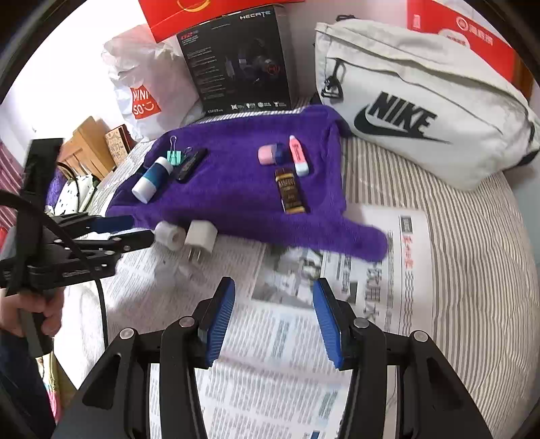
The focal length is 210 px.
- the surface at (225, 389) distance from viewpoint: 138 mm
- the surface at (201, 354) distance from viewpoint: 63 mm
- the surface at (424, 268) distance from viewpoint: 163 mm
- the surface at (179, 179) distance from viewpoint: 288 mm
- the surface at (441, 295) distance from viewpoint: 149 mm
